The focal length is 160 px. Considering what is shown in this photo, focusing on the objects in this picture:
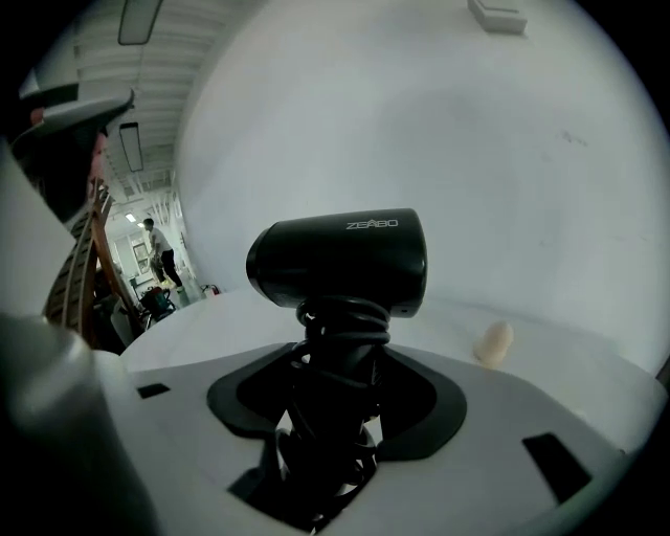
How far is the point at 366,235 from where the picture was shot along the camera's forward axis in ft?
0.305

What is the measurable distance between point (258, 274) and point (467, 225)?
1.173 ft

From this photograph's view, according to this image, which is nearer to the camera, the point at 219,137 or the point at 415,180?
the point at 415,180

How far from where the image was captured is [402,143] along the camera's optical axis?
0.846 feet

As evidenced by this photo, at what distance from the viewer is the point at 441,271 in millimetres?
320

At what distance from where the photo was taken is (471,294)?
0.296 metres

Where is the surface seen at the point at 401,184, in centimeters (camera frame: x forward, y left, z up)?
(29.2, -13.7, 17.1)

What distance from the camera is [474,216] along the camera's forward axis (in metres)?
0.237

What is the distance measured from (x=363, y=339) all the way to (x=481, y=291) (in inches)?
14.54

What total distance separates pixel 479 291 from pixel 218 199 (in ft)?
3.870

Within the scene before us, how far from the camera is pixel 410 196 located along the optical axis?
0.292 meters

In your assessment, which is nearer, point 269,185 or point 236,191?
point 269,185

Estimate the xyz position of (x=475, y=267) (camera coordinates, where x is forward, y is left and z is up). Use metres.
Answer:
(0.272, -0.299, -0.001)

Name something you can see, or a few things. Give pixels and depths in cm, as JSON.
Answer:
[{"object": "barrel", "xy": [339, 259], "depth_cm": 9.3}]

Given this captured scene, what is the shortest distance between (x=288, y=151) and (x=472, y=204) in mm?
470

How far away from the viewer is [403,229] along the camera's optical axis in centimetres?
9.0

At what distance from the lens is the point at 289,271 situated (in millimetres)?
99
